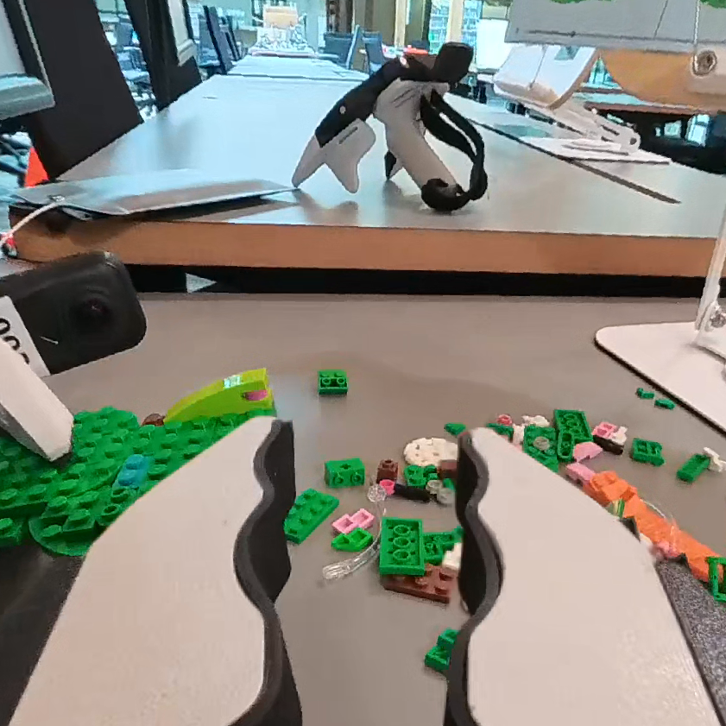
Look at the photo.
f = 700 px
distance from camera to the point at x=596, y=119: 105.9cm.
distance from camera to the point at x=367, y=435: 35.0cm.
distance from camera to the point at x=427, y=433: 35.3cm.
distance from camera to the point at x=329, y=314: 51.3cm.
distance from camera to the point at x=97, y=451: 19.6cm.
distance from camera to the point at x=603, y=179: 85.1cm.
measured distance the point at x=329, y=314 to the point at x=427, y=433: 18.2cm.
